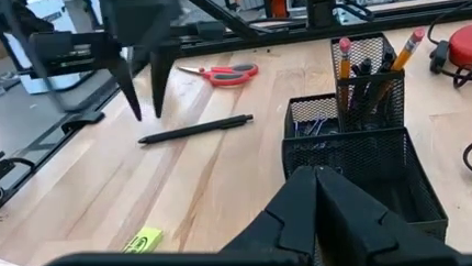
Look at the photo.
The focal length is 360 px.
### How far is the small yellow eraser from my fingertips? A rough figure will do.
roughly 24cm

### Relative to my gripper, is the pen near [237, 121] on the left or the right?
left

### The pen near [237, 121] is how far from the camera? A rough figure will do.
roughly 44cm

